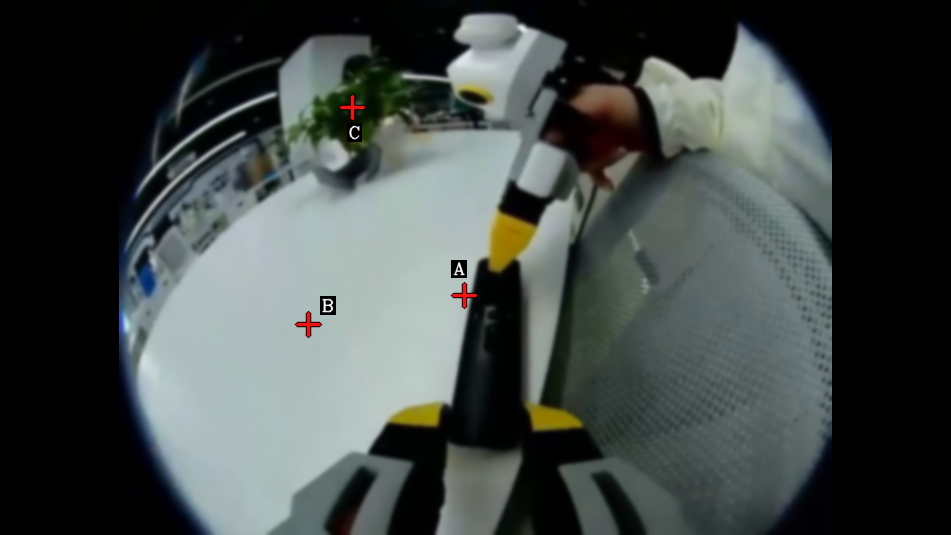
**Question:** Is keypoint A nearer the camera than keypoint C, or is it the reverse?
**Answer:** keypoint A

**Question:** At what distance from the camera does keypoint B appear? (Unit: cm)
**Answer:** 16.8 cm

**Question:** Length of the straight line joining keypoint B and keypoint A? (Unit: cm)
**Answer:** 15.0 cm

